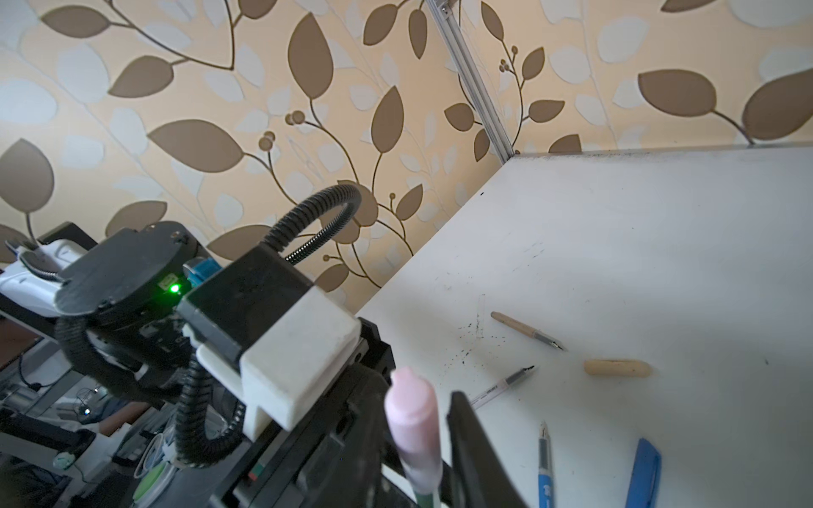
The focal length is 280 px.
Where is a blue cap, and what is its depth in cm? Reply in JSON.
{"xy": [645, 474], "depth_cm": 24.0}
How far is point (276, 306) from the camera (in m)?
0.088
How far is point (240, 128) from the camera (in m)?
0.601
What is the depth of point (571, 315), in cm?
38.7
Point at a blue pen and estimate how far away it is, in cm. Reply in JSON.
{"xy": [546, 465], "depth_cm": 28.6}
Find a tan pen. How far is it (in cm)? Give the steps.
Pixel: (528, 331)
Edges: (491, 312), (565, 349)
Size in pixels = √((565 − 491)² + (349 − 312)²) = 83 px
Real size ≈ 11.5 cm
Depth = focal length × real size / size in pixels = 280 × 11.5 / 83 = 38.8 cm
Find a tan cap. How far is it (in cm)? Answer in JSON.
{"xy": [616, 368], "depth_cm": 30.7}
